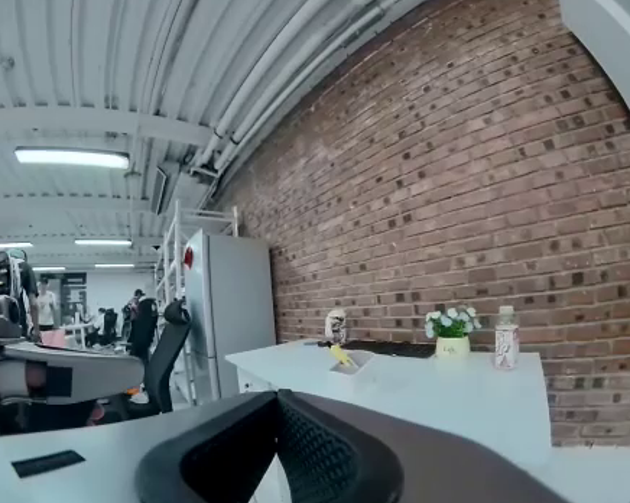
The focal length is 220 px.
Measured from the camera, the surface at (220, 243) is 1.35 m away.
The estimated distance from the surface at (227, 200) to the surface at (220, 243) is 1.29 m.
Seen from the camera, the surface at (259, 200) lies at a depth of 1.91 m.
